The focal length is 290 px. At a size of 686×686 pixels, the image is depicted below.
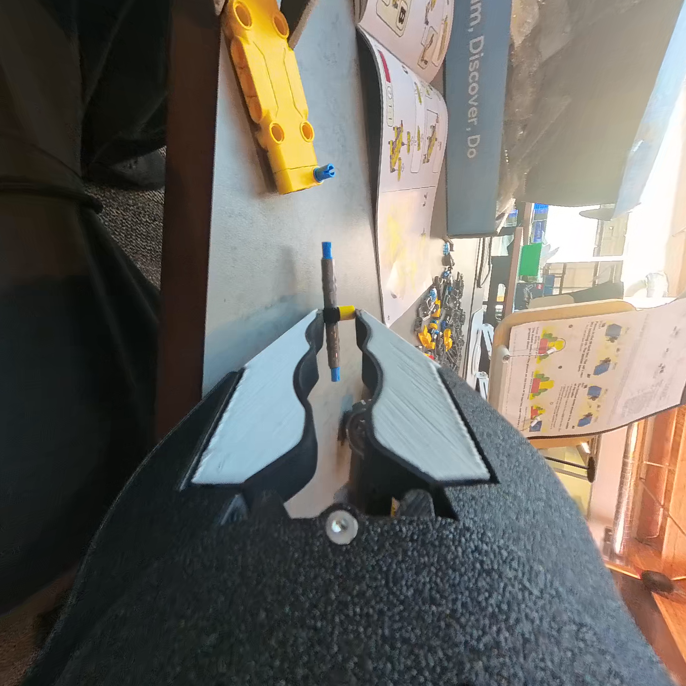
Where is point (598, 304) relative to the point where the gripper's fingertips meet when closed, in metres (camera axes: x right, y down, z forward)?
(0.432, -0.051, 0.333)

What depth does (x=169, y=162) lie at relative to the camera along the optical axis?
11.1cm

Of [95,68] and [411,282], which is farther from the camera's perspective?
[411,282]

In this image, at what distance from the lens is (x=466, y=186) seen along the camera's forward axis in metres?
0.326

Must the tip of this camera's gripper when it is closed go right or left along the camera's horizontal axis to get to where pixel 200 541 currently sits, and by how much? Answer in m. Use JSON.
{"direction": "left", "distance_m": 0.024}

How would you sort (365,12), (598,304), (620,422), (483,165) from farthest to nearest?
(620,422) → (598,304) → (483,165) → (365,12)

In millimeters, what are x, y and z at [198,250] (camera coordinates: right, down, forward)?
(-52, -33, 103)

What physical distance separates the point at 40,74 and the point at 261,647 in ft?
0.733

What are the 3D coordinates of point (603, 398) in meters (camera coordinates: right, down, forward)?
(0.520, 0.111, 0.575)

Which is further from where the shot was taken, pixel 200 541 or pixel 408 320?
pixel 408 320

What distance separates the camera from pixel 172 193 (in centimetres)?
11.0

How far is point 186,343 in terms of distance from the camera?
10.8 cm

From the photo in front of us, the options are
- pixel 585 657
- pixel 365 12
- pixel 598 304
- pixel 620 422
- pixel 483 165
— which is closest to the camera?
pixel 585 657

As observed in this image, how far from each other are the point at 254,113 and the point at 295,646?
144 millimetres

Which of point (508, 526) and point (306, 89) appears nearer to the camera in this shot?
point (508, 526)

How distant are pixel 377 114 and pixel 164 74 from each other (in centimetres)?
15.1

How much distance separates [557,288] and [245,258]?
6070mm

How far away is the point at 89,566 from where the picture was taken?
0.050 metres

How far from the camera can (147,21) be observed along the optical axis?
0.176 meters

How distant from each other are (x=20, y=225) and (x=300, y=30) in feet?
0.447

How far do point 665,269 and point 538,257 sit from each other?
5052mm

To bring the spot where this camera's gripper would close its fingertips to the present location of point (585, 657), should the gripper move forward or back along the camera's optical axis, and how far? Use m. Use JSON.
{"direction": "back", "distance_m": 0.114}

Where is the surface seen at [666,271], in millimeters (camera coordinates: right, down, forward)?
(5283, -1177, 4705)

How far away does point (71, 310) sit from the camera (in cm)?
13.6

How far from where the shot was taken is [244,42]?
0.094 m

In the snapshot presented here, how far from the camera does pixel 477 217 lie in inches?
13.28

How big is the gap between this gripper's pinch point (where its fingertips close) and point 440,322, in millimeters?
276
